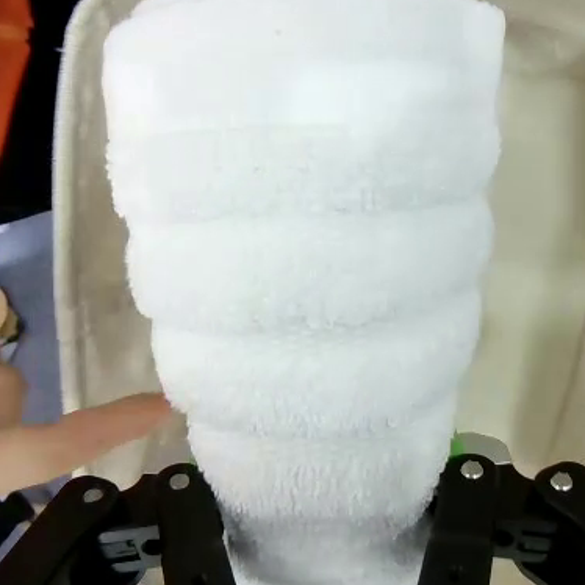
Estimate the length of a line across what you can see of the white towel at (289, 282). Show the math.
Physical size: about 6.3 cm
Opposite edges: (128, 276), (480, 290)
Apparent size = sqrt((480 - 128)^2 + (290 - 276)^2) = 352 px
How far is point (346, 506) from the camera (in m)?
0.099
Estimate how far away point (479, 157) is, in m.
0.090
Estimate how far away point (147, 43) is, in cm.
8.0
